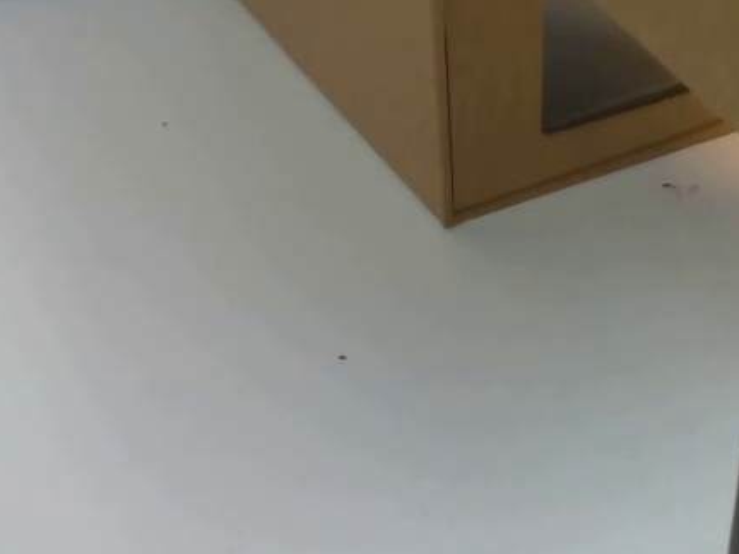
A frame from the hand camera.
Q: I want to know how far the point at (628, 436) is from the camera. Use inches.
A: 13.6
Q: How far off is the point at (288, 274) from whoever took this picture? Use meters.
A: 0.425
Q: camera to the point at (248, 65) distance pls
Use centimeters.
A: 57.1
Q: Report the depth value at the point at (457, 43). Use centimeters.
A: 39.5
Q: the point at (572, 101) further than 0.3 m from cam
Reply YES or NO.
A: YES
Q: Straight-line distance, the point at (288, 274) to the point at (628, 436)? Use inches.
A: 6.1
